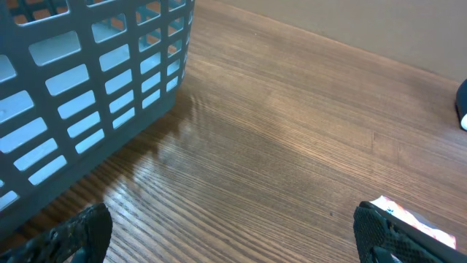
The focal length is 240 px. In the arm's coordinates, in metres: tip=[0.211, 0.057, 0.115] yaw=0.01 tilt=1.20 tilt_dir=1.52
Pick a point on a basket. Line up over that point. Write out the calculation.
Basket: pixel (93, 53)
Going straight down, the gripper lands: below the image
Offset right in the image ≈ -0.092 m
Offset up in the image ≈ 0.100 m
Image right, in the arm's axes = (cos(yaw), sin(yaw)) = (cos(0.01), sin(0.01)) = (1.000, 0.010)
Image up, in the arm's axes = (-sin(yaw), cos(yaw)) = (-0.010, 1.000)
Move = offset right * image right + offset up * image up = -0.092 * (1.000, 0.010) + 0.100 * (-0.010, 1.000) = (-0.093, 0.099) m
Goal = tip + move = (0.211, 0.057) + (-0.093, 0.099) = (0.118, 0.156) m
Length of the move = sqrt((-0.093)^2 + 0.099^2) = 0.136 m
Already lined up (within 0.02 m)? 0.136 >= 0.02, so no
